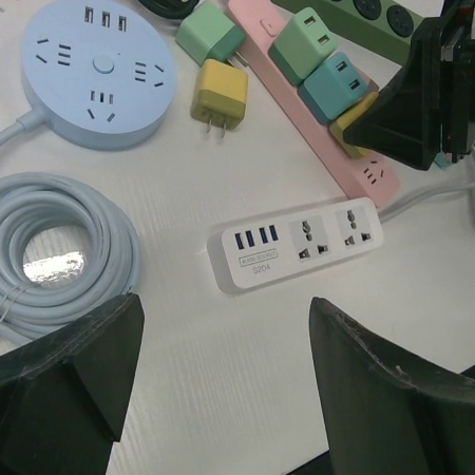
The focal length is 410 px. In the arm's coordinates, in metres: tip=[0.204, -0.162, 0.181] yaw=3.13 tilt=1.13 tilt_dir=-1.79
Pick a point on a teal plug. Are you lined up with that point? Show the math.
Teal plug: pixel (306, 42)
Going straight down, the gripper lands at: (136, 320)
Offset right in the image ≈ 0.106 m
Offset up in the image ≈ 0.216 m
Image right, in the arm's axes = (cos(yaw), sin(yaw)) = (cos(3.13), sin(3.13)) = (-1.000, 0.012)
Image up, in the arm's axes = (-sin(yaw), cos(yaw)) = (-0.012, -1.000)
Move = offset right × image right + offset up × image up = 0.106 × (-1.000, 0.012) + 0.216 × (-0.012, -1.000) = (-0.109, -0.215) m
Target = tip + move = (0.204, -0.162) + (-0.109, -0.215) = (0.095, -0.377) m
Distance to move = √((-0.109)² + (-0.215)²) = 0.241 m
Lined up (within 0.02 m)? 0.241 ≥ 0.02, so no
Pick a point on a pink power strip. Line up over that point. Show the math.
Pink power strip: pixel (369, 176)
Going straight down, the gripper lands at: (136, 320)
Offset right in the image ≈ 0.202 m
Offset up in the image ≈ 0.138 m
Image right, in the arm's axes = (cos(yaw), sin(yaw)) = (cos(3.13), sin(3.13)) = (-1.000, 0.012)
Image up, in the arm's axes = (-sin(yaw), cos(yaw)) = (-0.012, -1.000)
Move = offset right × image right + offset up × image up = 0.202 × (-1.000, 0.012) + 0.138 × (-0.012, -1.000) = (-0.204, -0.136) m
Target = tip + move = (0.204, -0.162) + (-0.204, -0.136) = (0.000, -0.298) m
Distance to move = √((-0.204)² + (-0.136)²) = 0.245 m
Lined up already (within 0.02 m)? 0.245 ≥ 0.02, so no
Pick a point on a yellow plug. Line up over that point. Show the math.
Yellow plug: pixel (222, 90)
Going straight down, the gripper lands at: (136, 320)
Offset right in the image ≈ 0.052 m
Offset up in the image ≈ 0.186 m
Image right, in the arm's axes = (cos(yaw), sin(yaw)) = (cos(3.13), sin(3.13)) = (-1.000, 0.012)
Image up, in the arm's axes = (-sin(yaw), cos(yaw)) = (-0.012, -1.000)
Move = offset right × image right + offset up × image up = 0.052 × (-1.000, 0.012) + 0.186 × (-0.012, -1.000) = (-0.054, -0.185) m
Target = tip + move = (0.204, -0.162) + (-0.054, -0.185) = (0.150, -0.347) m
Distance to move = √((-0.054)² + (-0.185)²) = 0.193 m
Lined up already (within 0.02 m)? 0.193 ≥ 0.02, so no
